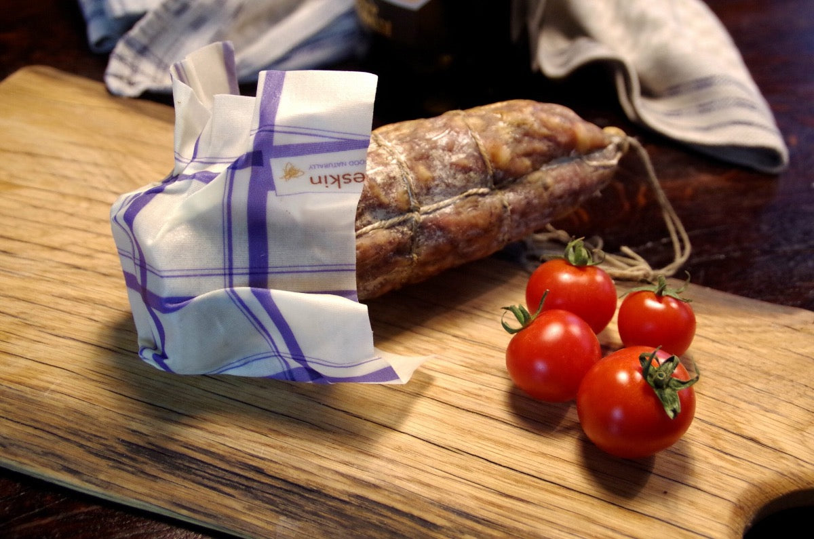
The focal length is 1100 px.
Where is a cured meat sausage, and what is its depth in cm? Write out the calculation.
Location: (473, 186)
Edge pixels: (358, 234), (617, 129)
Size in the image = √((617 - 358)² + (234 - 129)²) = 279 px
True size ≈ 9.2 cm
Depth = focal length · true size / size in the image = 1100 · 9.2 / 279 = 36.3 cm
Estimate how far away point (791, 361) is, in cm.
35.6
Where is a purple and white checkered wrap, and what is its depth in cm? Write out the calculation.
Location: (255, 229)
Edge pixels: (230, 48), (252, 375)
Size in the image = √((252 - 230)² + (375 - 48)²) = 328 px
True size ≈ 9.7 cm
Depth = focal length · true size / size in the image = 1100 · 9.7 / 328 = 32.5 cm
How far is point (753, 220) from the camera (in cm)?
42.9
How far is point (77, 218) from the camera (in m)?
0.40
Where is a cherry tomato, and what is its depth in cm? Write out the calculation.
Location: (635, 402)
Edge pixels: (579, 420), (696, 379)
Size in the image = √((696 - 579)² + (420 - 379)²) = 124 px
True size ≈ 3.5 cm
Depth = focal length · true size / size in the image = 1100 · 3.5 / 124 = 31.0 cm
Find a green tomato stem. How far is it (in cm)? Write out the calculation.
Location: (666, 381)
Edge pixels: (646, 352), (680, 411)
Size in the image = √((680 - 646)² + (411 - 352)²) = 68 px
True size ≈ 1.9 cm
Depth = focal length · true size / size in the image = 1100 · 1.9 / 68 = 30.7 cm
